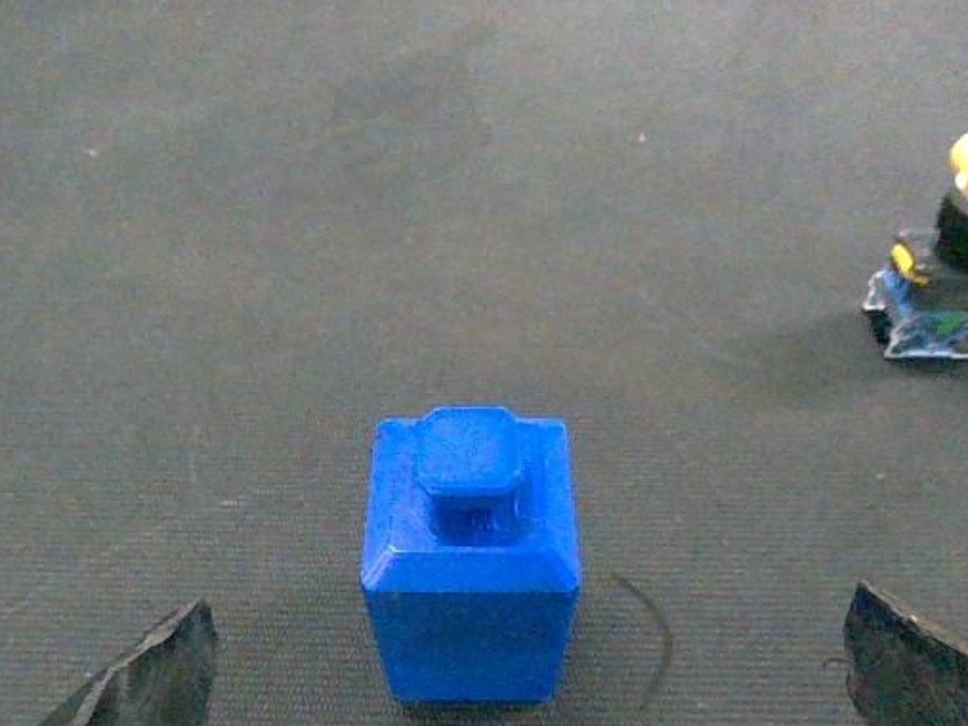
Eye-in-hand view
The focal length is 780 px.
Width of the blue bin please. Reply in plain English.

The span of the blue bin from edge to edge is 1.8 inches.

